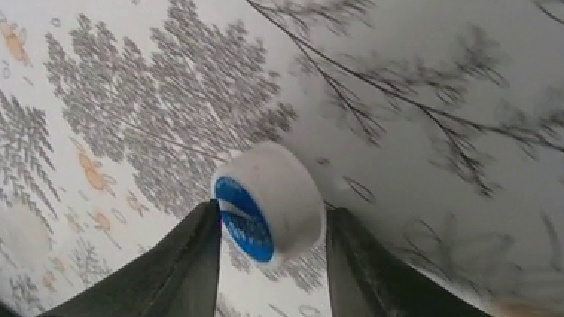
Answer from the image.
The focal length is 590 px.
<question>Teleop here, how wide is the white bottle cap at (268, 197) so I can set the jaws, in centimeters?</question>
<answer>2.6</answer>
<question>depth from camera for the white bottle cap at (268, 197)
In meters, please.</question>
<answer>0.140</answer>
